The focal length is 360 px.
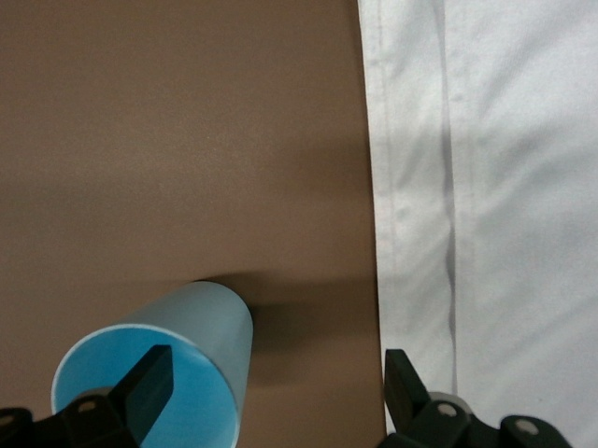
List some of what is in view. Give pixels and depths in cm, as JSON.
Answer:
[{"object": "upright blue cup", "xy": [201, 396], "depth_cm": 20.1}]

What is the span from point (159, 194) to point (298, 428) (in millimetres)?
171

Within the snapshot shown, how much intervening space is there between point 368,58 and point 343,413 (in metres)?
0.211

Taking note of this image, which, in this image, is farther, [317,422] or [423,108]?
[317,422]

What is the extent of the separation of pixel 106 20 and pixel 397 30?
15.5 cm

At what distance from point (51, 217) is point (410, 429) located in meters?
0.224

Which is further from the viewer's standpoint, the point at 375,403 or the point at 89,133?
the point at 375,403

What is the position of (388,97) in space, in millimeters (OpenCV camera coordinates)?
(46, -69, 192)

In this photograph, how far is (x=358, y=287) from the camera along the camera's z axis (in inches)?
8.37

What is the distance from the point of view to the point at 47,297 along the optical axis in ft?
0.737

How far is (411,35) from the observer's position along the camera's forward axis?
0.607 ft

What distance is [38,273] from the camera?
0.222 m

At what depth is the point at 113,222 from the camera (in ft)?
0.701

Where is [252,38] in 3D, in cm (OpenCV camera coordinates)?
(-2.6, -10.1, 19.1)

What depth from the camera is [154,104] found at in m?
0.200

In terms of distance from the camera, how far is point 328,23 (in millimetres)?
188

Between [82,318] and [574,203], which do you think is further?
[82,318]

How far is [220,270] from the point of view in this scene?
0.706 ft
